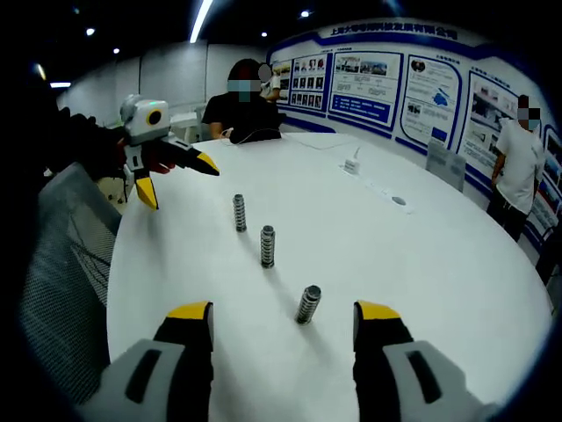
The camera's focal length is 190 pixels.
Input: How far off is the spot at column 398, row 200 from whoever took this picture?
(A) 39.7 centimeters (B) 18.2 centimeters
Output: (A) 39.7 centimeters
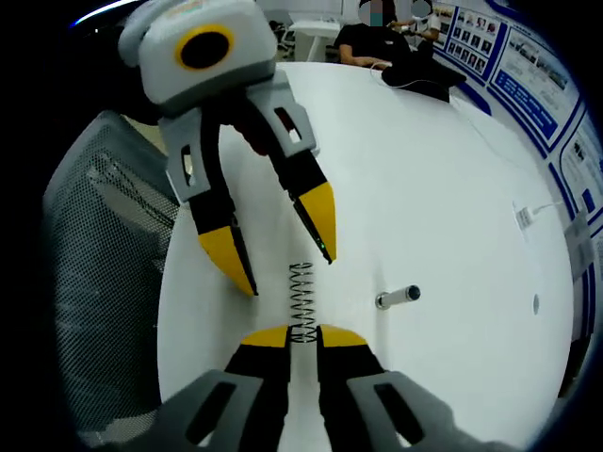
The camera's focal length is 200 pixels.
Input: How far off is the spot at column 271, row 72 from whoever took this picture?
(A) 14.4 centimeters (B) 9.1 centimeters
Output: (B) 9.1 centimeters
